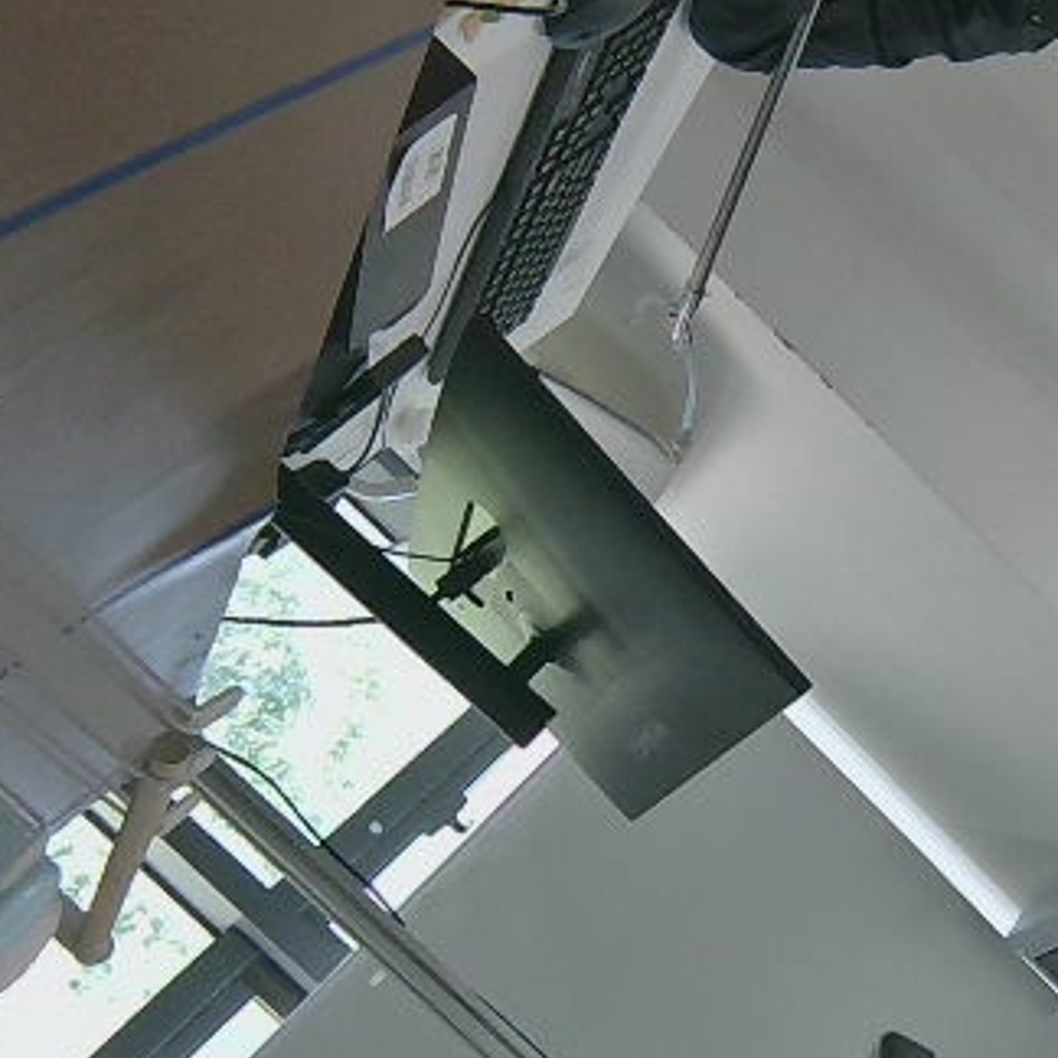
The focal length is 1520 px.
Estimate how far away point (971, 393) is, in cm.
241.7
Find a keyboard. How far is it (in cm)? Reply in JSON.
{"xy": [586, 89], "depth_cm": 116.3}
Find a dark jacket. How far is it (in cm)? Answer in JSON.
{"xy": [906, 1], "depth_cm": 125.2}
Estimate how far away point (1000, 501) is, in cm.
237.2
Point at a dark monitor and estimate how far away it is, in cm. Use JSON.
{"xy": [573, 579], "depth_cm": 108.3}
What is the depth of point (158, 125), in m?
0.570
